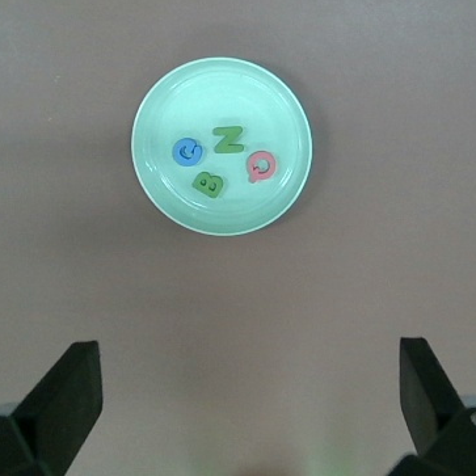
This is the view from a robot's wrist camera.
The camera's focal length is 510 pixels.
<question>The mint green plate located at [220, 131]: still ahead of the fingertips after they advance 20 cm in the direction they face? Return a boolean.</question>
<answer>True</answer>
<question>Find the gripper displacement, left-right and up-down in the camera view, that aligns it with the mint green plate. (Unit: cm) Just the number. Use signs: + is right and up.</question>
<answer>(-5.6, 4.8)</answer>
